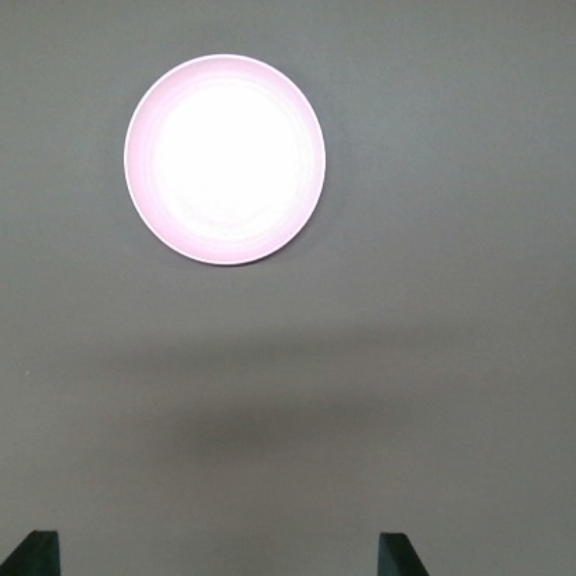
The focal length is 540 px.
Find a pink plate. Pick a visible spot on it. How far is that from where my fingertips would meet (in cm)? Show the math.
Where the fingertips would meet: at (220, 543), depth: about 16.4 cm
Pink plate: at (224, 149), depth: about 53.5 cm
Forward = object depth - fingertip depth = 53.5 - 16.4 = 37.1 cm
Right of the fingertips: about -2.0 cm
Down from the fingertips: about -25.2 cm
Straight-line distance = sqrt(forward^2 + right^2 + down^2) = sqrt(37.1^2 + (-2.0)^2 + (-25.2)^2) = 44.9 cm
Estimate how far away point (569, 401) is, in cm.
58.8
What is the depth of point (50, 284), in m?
0.577
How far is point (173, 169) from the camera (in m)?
0.538
